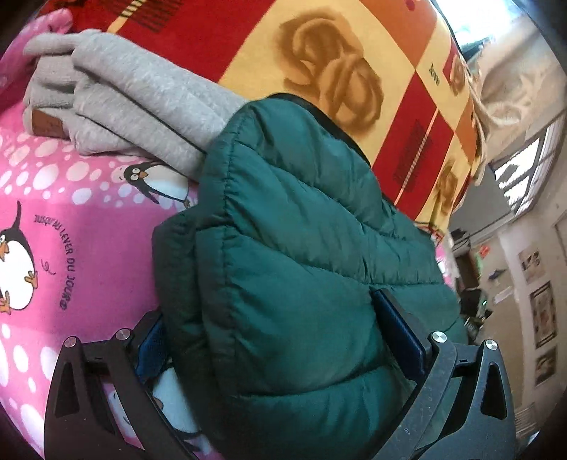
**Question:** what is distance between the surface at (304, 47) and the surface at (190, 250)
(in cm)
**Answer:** 25.5 centimetres

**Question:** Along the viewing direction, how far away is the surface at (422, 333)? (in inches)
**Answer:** 2.7 inches

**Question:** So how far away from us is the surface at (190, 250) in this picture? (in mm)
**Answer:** 76 millimetres

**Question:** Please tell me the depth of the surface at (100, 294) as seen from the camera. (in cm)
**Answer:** 7.1 centimetres

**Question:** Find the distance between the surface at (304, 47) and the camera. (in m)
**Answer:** 0.186 metres

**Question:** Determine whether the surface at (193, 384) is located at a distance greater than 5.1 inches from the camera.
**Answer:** no

